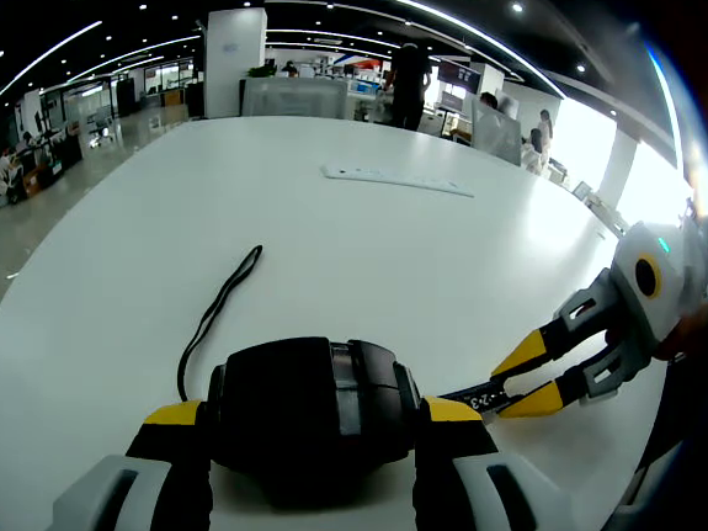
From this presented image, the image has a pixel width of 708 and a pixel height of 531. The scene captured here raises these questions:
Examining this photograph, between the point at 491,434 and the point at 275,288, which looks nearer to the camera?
the point at 491,434

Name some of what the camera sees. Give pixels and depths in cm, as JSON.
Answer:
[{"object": "black tape measure", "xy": [312, 413], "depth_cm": 6.3}]

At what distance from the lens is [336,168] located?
0.429 meters

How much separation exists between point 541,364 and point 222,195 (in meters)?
0.383

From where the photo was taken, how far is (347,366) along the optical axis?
75 mm

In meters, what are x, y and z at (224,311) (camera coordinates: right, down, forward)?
(-0.096, 0.034, 0.176)

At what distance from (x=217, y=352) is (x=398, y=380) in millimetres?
125

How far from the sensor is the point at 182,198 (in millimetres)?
282

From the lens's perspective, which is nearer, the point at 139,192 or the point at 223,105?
the point at 139,192

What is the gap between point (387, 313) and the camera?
0.678 feet

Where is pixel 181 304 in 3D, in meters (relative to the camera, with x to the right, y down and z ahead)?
(-0.133, 0.030, 0.169)

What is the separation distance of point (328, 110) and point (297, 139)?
588 millimetres

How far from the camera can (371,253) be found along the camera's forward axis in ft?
0.860

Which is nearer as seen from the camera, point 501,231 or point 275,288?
point 275,288

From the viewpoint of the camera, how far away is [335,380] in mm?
69

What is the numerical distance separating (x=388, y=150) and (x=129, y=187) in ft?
1.817

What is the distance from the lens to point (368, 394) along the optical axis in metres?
0.072

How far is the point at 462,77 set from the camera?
3.141 metres
